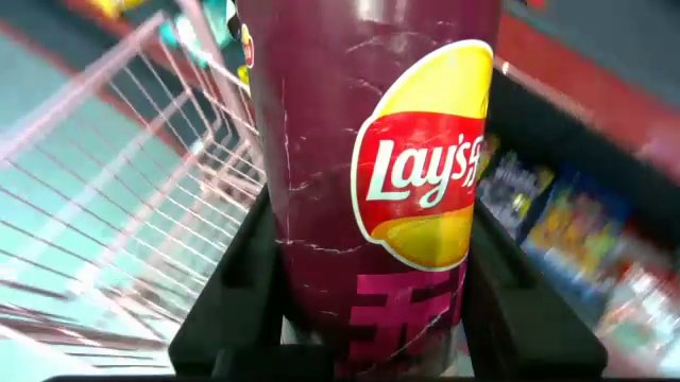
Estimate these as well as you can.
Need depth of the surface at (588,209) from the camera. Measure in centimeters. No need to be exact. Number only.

69

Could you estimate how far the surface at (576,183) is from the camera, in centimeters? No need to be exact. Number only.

71

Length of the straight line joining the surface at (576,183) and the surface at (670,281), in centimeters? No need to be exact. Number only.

24

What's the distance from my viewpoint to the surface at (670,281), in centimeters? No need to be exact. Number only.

64

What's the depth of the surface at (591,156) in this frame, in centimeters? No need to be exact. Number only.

69

